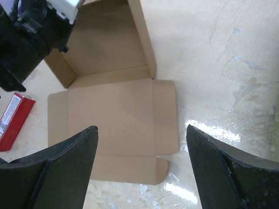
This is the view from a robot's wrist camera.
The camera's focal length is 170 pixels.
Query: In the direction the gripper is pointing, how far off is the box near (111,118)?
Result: 7.0 inches from the fingertips.
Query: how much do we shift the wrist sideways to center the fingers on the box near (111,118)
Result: Something like 3.2 inches to the left.
